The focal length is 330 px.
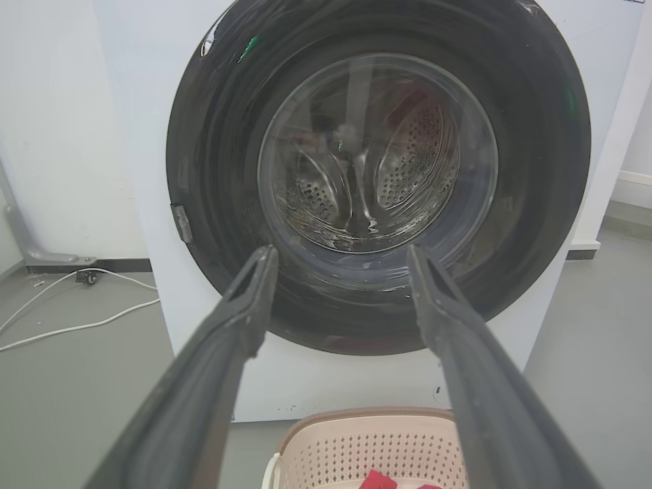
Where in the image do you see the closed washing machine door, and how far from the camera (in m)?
(528,156), 0.374 m

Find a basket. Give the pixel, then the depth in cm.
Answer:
(351, 441), 52.8 cm

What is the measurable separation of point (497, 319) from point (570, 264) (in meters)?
0.869

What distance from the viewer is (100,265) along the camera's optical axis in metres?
1.130

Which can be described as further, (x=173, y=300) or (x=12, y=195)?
(x=12, y=195)

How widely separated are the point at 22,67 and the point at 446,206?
1104mm

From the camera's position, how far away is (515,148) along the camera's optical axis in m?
0.375

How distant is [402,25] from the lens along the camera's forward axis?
0.322 m

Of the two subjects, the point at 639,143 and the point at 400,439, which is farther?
the point at 639,143

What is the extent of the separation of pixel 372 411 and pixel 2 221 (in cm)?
119.7

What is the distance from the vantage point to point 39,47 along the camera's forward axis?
2.738ft

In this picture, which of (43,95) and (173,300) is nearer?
(173,300)

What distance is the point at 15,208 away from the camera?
1037 millimetres

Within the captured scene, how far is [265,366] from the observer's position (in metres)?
0.563

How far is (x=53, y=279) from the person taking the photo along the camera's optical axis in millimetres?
1110

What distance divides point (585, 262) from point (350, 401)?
109.8cm

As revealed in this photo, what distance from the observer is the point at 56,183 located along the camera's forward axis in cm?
100.5

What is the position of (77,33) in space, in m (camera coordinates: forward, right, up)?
(0.824, -0.616, 0.523)

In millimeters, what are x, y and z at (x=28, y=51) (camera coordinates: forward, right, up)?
(838, -752, 489)
